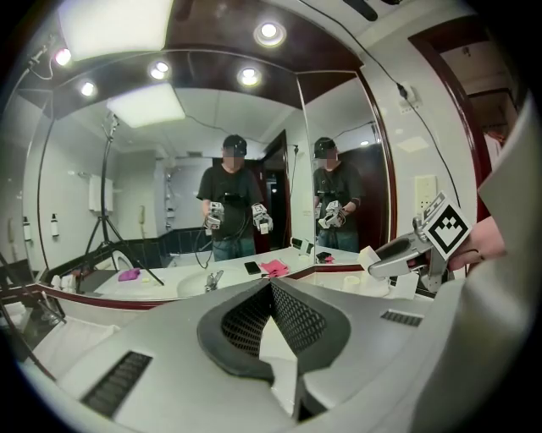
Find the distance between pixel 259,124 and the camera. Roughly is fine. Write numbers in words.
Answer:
One hundred twenty-nine centimetres
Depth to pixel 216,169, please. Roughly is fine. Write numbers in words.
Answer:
Ninety-six centimetres
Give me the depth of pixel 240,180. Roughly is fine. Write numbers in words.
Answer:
One hundred centimetres
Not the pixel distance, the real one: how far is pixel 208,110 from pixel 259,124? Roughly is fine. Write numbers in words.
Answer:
Fifty-eight centimetres
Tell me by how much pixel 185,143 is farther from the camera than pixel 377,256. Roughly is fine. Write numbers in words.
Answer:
One hundred twenty-six centimetres
